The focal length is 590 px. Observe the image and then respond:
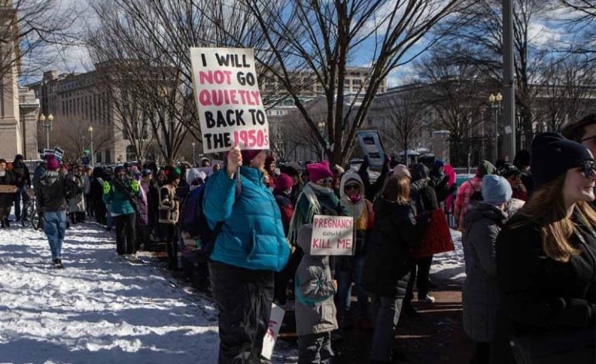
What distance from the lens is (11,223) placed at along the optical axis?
1795 centimetres

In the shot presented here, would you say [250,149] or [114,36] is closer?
[250,149]

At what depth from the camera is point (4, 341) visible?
19.4 ft

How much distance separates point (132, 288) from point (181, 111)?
1518cm

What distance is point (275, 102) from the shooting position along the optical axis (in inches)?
744

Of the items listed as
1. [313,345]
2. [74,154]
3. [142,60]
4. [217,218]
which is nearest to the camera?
[217,218]

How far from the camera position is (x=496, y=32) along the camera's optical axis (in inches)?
1399

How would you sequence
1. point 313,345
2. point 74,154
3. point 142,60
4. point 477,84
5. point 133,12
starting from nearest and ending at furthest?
1. point 313,345
2. point 133,12
3. point 142,60
4. point 477,84
5. point 74,154

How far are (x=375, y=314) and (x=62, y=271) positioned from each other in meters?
6.52

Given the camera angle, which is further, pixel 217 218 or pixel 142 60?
pixel 142 60

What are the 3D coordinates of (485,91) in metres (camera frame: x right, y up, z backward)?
(12.55, 6.03, -39.56)

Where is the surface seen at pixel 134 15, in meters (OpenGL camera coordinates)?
(-3.70, 3.75, -13.38)

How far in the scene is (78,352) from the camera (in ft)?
18.6

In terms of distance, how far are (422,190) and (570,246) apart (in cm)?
544

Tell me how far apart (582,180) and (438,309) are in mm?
5141

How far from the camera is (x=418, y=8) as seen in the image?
9133mm

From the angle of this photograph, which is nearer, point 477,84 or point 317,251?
point 317,251

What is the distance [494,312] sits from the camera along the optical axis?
4.64 meters

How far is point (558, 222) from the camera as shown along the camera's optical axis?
2777 mm

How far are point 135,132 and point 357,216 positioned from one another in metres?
23.1

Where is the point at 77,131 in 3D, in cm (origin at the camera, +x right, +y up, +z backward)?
(-2439, 560, -6531)

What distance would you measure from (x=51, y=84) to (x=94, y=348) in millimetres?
62197

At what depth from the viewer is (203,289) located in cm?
906
